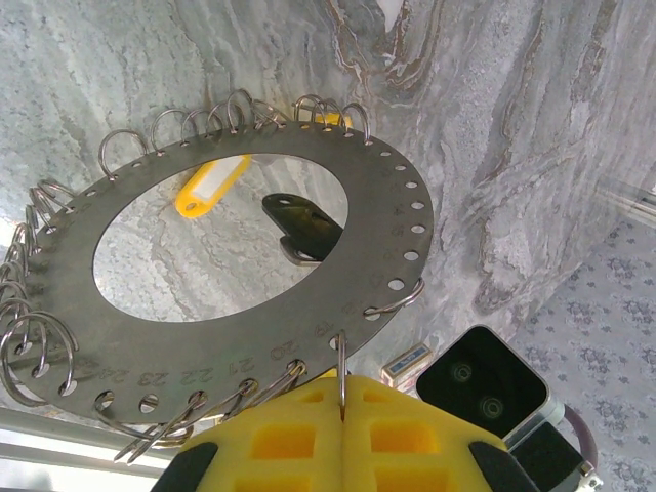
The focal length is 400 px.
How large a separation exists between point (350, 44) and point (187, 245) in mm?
139

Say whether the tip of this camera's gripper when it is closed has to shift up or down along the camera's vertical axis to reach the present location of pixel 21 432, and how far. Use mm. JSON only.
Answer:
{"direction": "down", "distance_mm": 66}

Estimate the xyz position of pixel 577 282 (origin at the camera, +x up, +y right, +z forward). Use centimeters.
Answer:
(-6.6, 45.5, 74.2)

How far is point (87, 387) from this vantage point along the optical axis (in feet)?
0.33

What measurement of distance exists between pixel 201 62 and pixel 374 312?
13.9 cm

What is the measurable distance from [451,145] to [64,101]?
9.75 inches

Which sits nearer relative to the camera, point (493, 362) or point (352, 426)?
point (352, 426)

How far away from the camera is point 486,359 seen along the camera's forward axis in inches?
6.42

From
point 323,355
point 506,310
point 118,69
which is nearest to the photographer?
point 323,355

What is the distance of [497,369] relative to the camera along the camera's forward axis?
0.524ft

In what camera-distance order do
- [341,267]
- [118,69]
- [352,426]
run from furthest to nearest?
[118,69] → [341,267] → [352,426]

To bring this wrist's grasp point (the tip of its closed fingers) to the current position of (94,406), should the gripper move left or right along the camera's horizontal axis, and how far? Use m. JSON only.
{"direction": "left", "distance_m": 0.060}

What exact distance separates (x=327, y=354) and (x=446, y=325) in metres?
0.41

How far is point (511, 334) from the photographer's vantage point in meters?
0.64

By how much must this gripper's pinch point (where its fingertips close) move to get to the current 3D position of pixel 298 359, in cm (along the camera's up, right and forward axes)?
(0.8, -1.0, 0.4)

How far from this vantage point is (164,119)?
179 millimetres

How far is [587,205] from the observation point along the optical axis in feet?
1.78

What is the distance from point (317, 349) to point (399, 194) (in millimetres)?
66

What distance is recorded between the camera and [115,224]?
18.9cm

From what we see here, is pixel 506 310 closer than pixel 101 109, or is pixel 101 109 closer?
pixel 101 109

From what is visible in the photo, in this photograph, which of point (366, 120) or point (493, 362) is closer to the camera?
point (493, 362)

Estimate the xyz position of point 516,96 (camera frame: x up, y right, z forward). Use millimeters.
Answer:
(121, 148, 322)

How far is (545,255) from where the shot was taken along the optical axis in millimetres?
550

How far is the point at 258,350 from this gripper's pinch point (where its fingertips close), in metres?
0.02

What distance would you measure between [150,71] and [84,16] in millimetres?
28

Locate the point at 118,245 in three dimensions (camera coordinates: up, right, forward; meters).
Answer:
(0.001, -0.105, 0.196)

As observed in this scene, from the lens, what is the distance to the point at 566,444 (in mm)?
144
